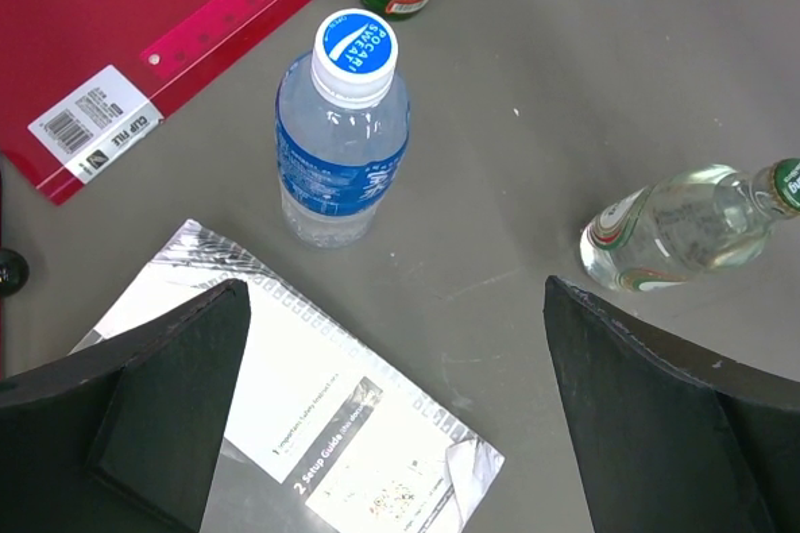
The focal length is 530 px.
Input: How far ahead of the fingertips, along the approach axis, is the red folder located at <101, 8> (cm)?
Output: The red folder located at <101, 8> is 28.5 centimetres ahead.
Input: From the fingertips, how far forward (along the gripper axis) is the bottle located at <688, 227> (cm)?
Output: It's 10.2 centimetres.
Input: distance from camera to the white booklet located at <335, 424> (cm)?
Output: That's 33.2 centimetres.
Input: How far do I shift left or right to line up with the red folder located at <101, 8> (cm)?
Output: Something like 21.8 centimetres left.
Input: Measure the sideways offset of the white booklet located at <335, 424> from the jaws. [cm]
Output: Just about 3.7 centimetres left.
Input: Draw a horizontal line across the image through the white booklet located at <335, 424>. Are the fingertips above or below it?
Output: The fingertips appear above the white booklet located at <335, 424> in the image.
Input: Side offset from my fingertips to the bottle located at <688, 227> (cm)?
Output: Best guess: 16.0 centimetres right.
